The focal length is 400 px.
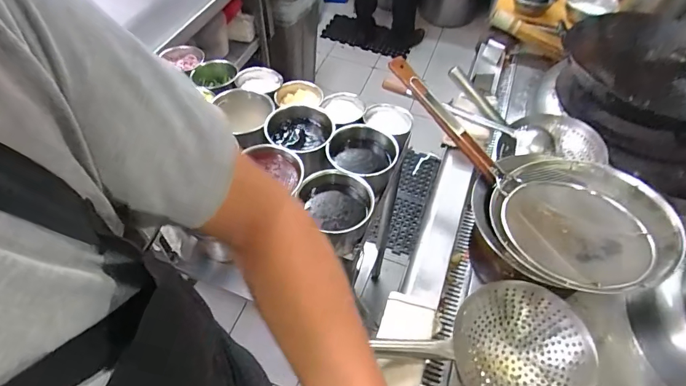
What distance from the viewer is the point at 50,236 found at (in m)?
0.178

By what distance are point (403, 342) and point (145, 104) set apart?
0.565m

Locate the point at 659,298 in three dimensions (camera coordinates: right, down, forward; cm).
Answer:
(61.4, 20.5, 77.6)

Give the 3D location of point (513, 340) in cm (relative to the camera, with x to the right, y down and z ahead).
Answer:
(31.2, 27.0, 73.1)

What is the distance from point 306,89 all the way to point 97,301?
2.916 feet

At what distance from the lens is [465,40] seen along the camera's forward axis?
2.252 metres

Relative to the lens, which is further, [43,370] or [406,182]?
[406,182]

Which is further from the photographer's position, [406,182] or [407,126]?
[406,182]

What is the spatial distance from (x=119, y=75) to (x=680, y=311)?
0.979m

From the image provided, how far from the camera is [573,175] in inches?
30.94

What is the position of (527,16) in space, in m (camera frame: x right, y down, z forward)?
(0.578, -0.553, 1.251)

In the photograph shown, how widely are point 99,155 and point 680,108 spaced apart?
3.883 feet

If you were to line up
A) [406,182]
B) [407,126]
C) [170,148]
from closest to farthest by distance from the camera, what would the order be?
[170,148] → [407,126] → [406,182]

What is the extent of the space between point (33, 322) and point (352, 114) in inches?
35.21

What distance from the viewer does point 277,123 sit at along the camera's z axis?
0.945 meters

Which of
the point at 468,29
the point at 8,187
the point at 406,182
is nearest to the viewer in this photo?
the point at 8,187

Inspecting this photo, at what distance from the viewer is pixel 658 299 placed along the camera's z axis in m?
0.778

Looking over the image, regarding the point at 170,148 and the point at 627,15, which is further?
the point at 627,15

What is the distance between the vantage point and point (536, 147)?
3.006ft

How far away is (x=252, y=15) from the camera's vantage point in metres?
1.535

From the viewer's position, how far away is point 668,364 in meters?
0.783

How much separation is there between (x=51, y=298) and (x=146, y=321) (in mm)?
42

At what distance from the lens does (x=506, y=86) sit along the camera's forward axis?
46.74 inches
